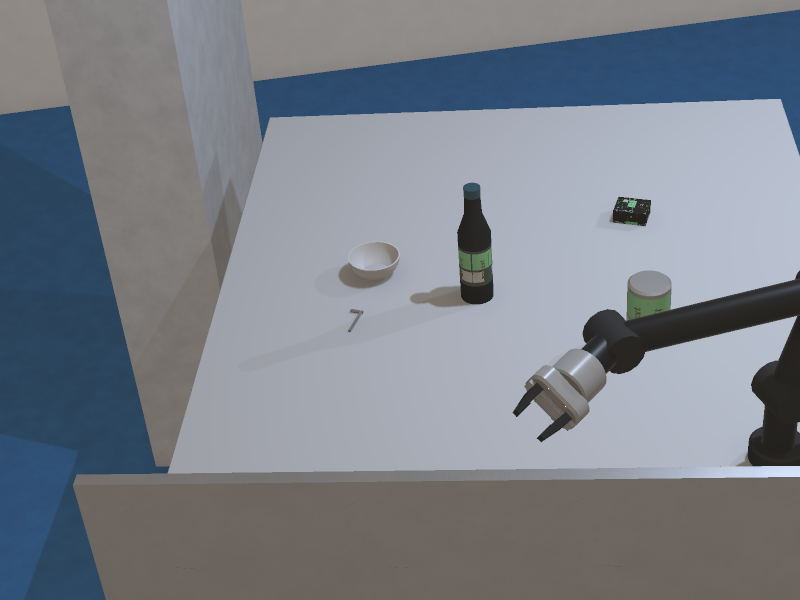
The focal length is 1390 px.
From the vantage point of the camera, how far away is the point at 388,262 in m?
2.649

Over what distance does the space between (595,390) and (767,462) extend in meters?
0.334

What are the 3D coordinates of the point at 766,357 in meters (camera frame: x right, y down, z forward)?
(0.618, 0.097, 2.348)

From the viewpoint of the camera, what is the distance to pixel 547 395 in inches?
76.54

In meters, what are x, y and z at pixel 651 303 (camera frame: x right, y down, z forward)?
(0.423, 0.006, 2.344)

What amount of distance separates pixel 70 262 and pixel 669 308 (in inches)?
99.28

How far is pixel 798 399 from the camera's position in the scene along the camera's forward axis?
203.5 cm

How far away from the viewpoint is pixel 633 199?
8.945 ft

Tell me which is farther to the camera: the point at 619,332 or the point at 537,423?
the point at 537,423

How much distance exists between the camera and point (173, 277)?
10.568 feet

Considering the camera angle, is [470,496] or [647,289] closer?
[470,496]

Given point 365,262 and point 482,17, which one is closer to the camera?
point 365,262

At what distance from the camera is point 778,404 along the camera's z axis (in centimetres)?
203.1

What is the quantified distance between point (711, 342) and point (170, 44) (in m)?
1.268

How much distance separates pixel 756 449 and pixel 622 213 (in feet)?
2.336

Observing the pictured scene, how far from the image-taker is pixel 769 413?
207.7 cm

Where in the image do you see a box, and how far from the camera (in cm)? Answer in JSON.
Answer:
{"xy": [631, 211], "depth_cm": 269.2}

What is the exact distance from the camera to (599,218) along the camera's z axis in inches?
107.65
